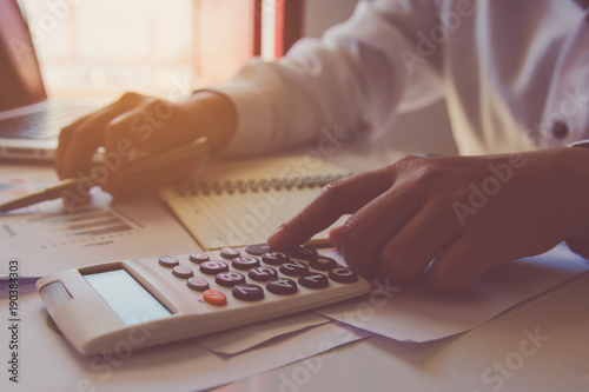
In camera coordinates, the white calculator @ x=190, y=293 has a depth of 430mm.
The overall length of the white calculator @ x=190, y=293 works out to 173mm.
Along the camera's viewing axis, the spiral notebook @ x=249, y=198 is 588mm out.
